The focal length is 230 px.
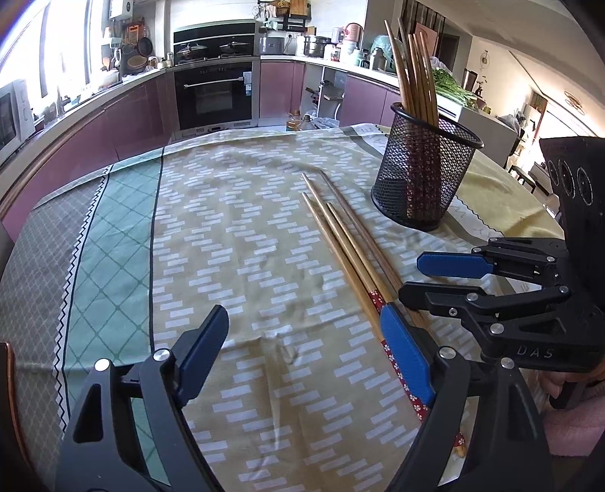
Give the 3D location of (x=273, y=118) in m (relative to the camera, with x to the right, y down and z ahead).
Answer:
(-0.335, -1.341, 2.207)

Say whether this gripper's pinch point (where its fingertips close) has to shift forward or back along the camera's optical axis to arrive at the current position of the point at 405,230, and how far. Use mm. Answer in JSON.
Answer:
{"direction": "forward", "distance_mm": 64}

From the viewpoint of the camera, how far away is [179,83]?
1.541 m

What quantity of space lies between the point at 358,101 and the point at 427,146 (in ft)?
4.062

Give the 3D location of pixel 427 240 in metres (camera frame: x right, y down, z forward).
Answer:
(0.110, -0.004, 0.190)

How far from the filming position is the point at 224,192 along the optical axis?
21.0 centimetres

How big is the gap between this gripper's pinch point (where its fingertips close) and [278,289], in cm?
2.5

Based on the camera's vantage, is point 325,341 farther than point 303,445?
Yes

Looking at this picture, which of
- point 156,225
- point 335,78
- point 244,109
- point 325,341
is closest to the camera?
point 325,341

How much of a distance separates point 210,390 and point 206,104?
95.59 inches

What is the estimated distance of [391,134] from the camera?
18.1cm

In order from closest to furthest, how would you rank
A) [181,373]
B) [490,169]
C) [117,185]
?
[181,373]
[117,185]
[490,169]

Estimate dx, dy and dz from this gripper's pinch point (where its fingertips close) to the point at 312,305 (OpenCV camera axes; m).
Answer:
(0.005, 0.003, 0.011)

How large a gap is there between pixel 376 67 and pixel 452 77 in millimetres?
596

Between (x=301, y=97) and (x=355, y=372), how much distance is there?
2272 millimetres

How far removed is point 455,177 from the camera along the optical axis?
16.2 cm

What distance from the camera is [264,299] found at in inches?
5.57

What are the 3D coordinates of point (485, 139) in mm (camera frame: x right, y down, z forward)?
(752, -439, 673)

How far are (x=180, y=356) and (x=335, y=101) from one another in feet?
5.989

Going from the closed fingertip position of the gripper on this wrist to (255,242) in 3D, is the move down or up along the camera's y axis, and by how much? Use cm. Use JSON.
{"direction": "up", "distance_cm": 3.7}

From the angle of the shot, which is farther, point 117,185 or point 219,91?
point 219,91

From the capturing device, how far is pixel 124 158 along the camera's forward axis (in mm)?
820

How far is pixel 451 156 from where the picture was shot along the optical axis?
0.479 ft

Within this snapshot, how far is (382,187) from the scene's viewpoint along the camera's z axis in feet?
0.676

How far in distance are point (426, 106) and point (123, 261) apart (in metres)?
0.305

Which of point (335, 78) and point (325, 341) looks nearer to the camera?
point (325, 341)

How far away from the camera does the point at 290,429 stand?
3.54 inches
